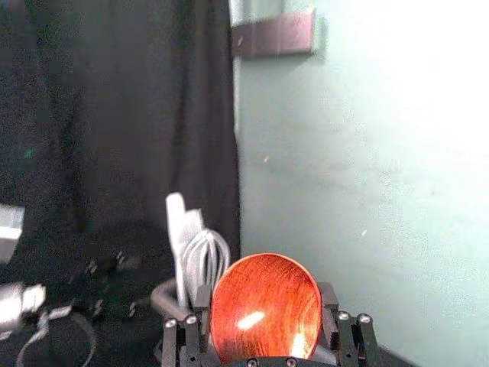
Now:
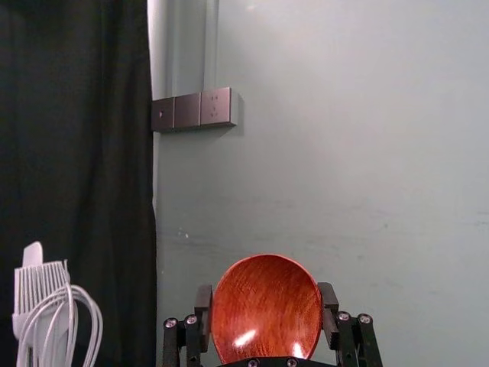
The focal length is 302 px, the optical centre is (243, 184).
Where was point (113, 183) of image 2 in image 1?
[200, 112]
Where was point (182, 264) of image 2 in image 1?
[262, 184]
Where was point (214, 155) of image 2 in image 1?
[293, 84]
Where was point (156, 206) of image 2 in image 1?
[238, 131]
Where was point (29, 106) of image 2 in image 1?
[126, 45]
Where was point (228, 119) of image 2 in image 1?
[309, 46]
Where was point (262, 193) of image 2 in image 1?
[340, 125]
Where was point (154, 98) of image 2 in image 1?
[233, 20]
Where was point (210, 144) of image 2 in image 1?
[290, 72]
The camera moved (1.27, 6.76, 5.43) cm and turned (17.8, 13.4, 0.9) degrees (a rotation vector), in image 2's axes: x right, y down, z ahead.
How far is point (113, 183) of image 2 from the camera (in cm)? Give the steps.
Match in image 1: (200, 112)
Lens distortion: small
Corrected for the turn = (200, 112) rotated by (-17.8, -13.4, -0.9) degrees = (125, 207)
Parallax in y = 207 - 183 = 24 px
Pixels from centre = 207 - 184 = 23 px
Depth = (focal length · move down - pixels from centre · move ahead) / parallax = (302 · 6.76 - 23 · 5.43) / 24 = (2041.52 - 124.89) / 24 = 1916.63 / 24 = 79.9 cm
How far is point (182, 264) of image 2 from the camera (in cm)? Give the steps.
Match in image 1: (262, 184)
Lens distortion: small
Corrected for the turn = (262, 184) rotated by (-17.8, -13.4, -0.9) degrees = (190, 282)
Parallax in y = 282 - 264 = 18 px
Pixels from centre = 282 - 184 = 98 px
Depth = (focal length · move down - pixels from centre · move ahead) / parallax = (302 · 6.76 - 98 · 5.43) / 18 = (2041.52 - 532.14) / 18 = 1509.38 / 18 = 83.9 cm
